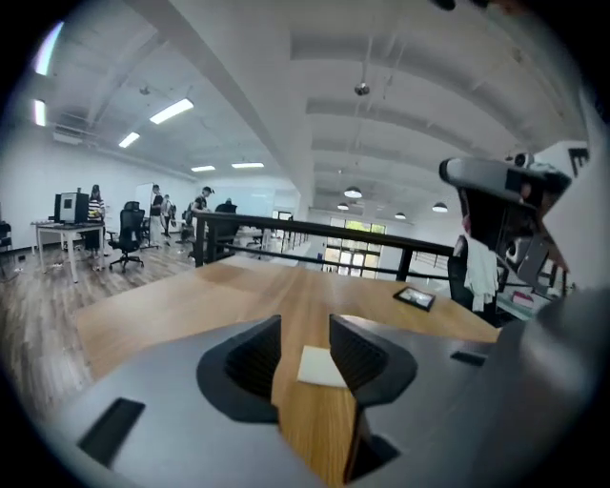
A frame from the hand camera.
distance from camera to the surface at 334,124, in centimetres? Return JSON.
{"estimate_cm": 287.0}
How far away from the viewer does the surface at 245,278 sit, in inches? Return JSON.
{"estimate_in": 21.7}
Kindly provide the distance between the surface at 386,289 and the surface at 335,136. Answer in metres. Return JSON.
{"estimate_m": 4.203}
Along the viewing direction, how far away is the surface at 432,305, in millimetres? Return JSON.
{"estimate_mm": 451}
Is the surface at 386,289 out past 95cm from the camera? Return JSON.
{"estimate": false}
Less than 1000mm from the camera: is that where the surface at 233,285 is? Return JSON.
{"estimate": true}
